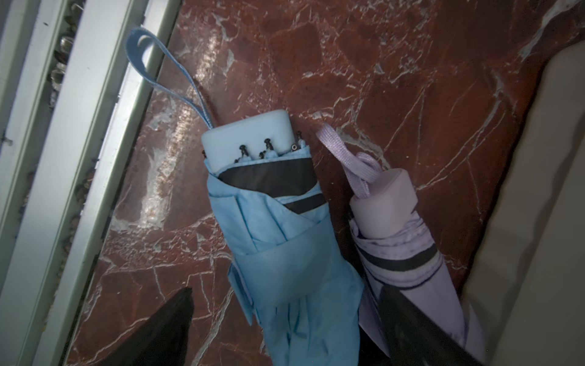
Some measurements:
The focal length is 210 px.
Is the lilac umbrella seen at (398, 247) on the right-hand or left-hand side of the folded light blue umbrella seen at (285, 253) in this picture?
right
Would the gripper's fingertips pass the lilac umbrella seen at (398, 247) on a forward move of 2.8 inches? Return a boolean.
true
